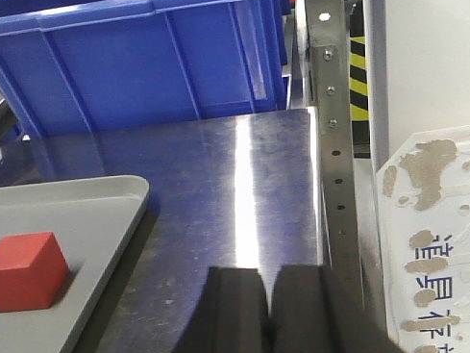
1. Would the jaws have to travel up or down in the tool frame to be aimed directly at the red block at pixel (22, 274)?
down
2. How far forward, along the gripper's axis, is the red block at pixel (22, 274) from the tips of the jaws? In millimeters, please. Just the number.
153
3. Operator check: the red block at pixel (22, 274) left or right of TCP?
left
